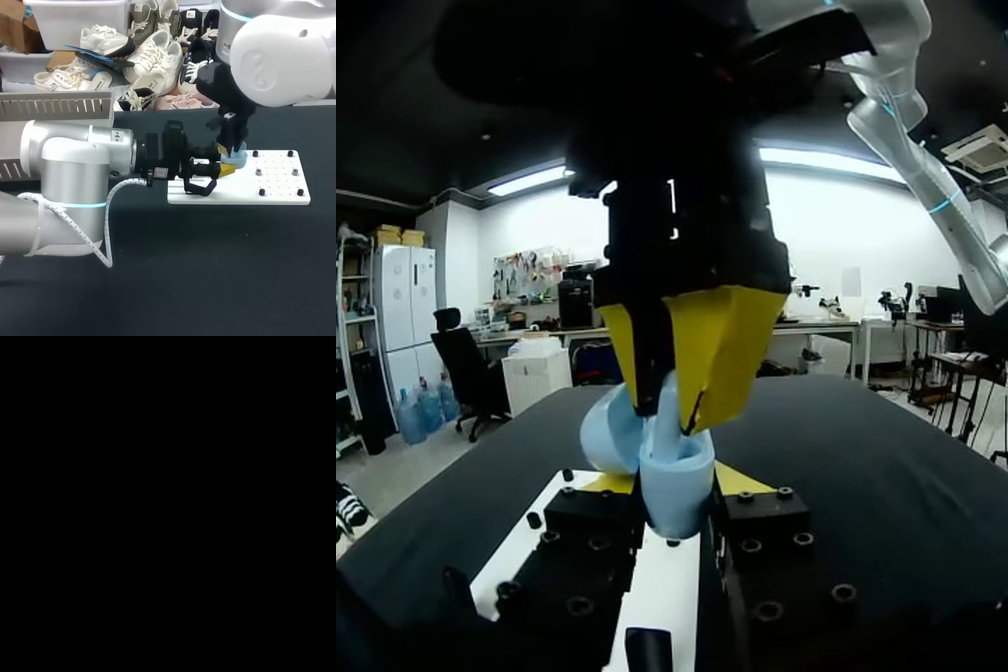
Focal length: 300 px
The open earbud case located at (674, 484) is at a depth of 0.08 m.
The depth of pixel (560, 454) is 0.35 m.
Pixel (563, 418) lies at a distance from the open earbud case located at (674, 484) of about 0.45 m.
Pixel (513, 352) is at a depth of 2.10 m.
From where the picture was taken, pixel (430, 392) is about 2.09 m away.
